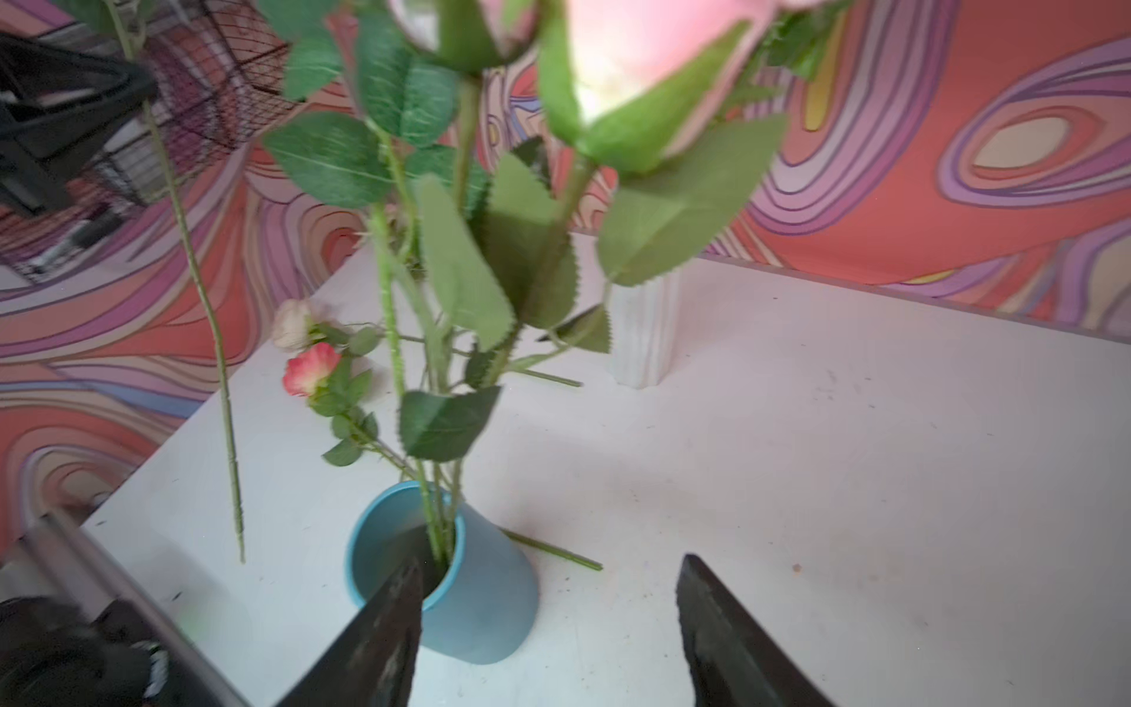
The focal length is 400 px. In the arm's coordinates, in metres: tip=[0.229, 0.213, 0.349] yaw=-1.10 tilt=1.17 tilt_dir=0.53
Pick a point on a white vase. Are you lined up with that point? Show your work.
White vase: pixel (643, 331)
Spot straight below the gripper: (594, 676)
Gap right in the picture ≈ 0.077 m
Gap up in the picture ≈ 0.281 m
Picture right, in the arm's axes = (cos(yaw), sin(yaw)) = (cos(-1.10), sin(-1.10)) = (0.454, -0.891)
Picture up, in the arm's axes = (-sin(yaw), cos(yaw)) = (0.891, 0.454)
Move = gap right * picture right + gap up * picture up = 0.077 * (0.454, -0.891) + 0.281 * (0.891, 0.454) = (0.285, 0.059) m
Target = tip + move = (0.229, 0.213) + (0.285, 0.059) = (0.514, 0.272) m
Distance to move = sqrt(0.285^2 + 0.059^2) = 0.291 m
Lined up (within 0.02 m)? 0.291 >= 0.02, so no
